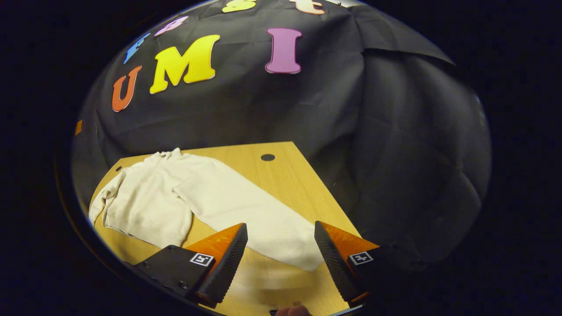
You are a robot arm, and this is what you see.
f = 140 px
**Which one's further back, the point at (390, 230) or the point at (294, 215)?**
The point at (390, 230), I'd say.

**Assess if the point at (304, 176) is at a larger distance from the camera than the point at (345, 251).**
yes

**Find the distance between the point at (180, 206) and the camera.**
Close to 10.8 inches.

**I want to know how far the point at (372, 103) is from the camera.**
Close to 19.5 inches.

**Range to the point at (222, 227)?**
Close to 9.7 inches.

